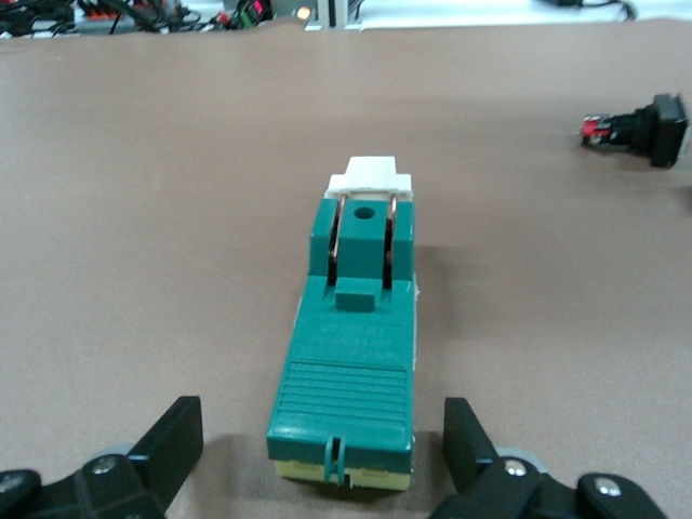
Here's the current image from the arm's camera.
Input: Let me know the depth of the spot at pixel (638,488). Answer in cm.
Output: 9.7
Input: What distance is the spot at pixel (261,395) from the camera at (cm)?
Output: 16.5
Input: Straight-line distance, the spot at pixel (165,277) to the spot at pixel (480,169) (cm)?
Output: 21.6
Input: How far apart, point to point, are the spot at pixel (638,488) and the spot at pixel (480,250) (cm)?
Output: 14.4
